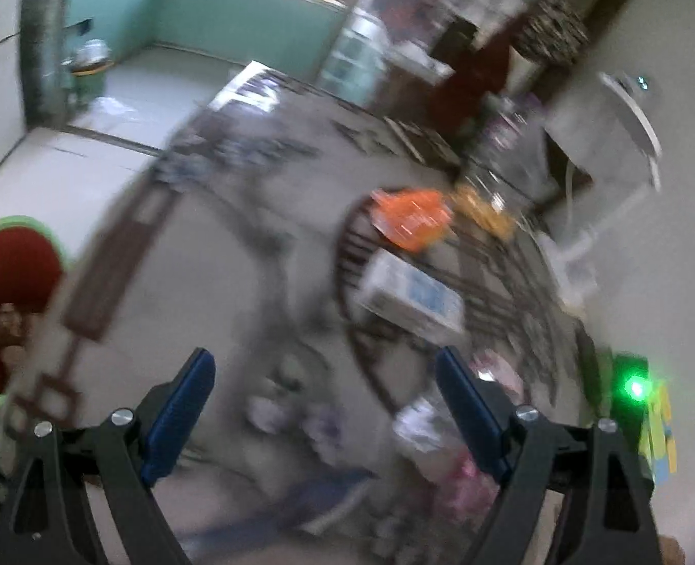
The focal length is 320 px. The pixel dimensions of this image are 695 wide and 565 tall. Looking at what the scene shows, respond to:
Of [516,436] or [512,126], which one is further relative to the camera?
[512,126]

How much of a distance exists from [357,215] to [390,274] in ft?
0.392

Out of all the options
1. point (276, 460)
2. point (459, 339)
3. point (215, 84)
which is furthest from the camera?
point (215, 84)

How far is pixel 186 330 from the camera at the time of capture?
228 mm

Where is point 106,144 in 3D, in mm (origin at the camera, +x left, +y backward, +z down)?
(1159, -1079, -657)

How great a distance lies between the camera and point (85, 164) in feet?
3.202

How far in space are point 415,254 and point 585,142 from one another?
31.48 inches

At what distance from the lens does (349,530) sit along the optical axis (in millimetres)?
199

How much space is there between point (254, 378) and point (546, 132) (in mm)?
1155

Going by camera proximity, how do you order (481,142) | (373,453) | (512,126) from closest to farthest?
1. (373,453)
2. (512,126)
3. (481,142)

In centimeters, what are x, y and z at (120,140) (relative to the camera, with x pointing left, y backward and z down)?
(111.1, -112.8, -68.8)

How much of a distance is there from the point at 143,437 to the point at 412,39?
1133 mm

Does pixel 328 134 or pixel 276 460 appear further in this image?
pixel 328 134

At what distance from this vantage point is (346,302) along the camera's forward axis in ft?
1.047

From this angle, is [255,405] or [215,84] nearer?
[255,405]

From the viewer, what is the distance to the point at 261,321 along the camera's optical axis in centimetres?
26.4

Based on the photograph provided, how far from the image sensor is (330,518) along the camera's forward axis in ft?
0.654

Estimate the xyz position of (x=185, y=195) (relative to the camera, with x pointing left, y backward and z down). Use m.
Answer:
(0.170, -0.290, -0.091)

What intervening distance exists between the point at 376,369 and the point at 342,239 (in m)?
0.153

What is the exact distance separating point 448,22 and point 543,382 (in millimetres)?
1020

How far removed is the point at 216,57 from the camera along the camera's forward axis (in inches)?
75.17

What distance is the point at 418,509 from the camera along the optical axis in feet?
0.763

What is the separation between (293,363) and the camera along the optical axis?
25.9 centimetres
